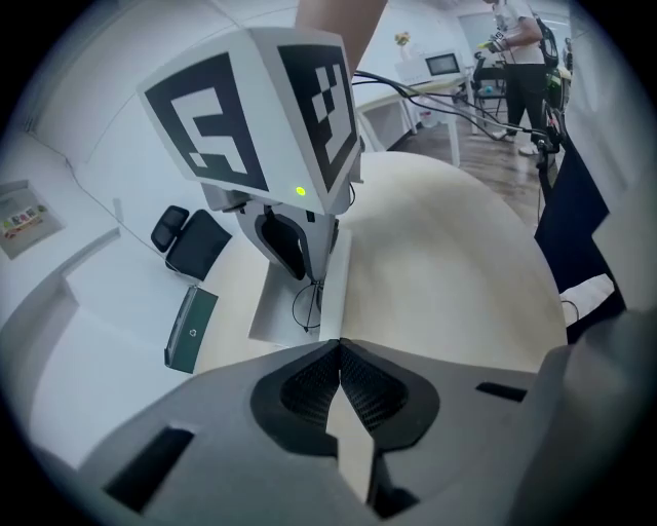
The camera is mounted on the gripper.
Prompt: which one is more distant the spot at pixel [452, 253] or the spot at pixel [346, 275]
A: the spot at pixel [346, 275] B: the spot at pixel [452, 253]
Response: A: the spot at pixel [346, 275]

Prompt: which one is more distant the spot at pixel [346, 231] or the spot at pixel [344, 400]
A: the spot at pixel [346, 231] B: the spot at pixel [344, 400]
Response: A: the spot at pixel [346, 231]

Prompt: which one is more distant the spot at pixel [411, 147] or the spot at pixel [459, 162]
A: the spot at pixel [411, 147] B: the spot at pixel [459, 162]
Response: A: the spot at pixel [411, 147]

